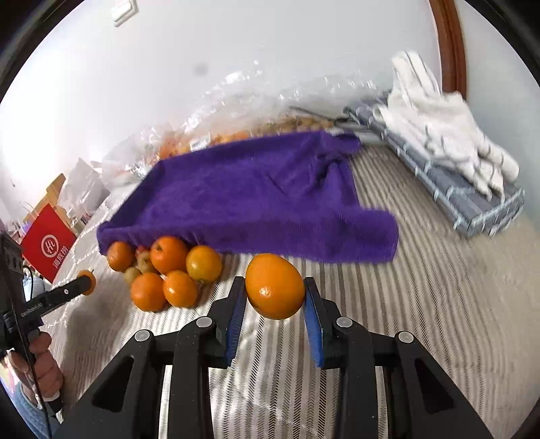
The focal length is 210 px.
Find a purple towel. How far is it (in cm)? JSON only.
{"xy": [284, 194], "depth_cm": 24.9}
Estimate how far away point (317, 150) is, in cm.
28.7
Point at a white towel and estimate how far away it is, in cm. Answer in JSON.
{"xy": [437, 124], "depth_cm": 17.7}
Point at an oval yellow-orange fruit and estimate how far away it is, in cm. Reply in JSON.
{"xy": [274, 285], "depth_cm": 10.0}
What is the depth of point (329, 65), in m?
0.328
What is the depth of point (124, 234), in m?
0.225
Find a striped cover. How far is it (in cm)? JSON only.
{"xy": [424, 301], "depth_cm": 12.8}
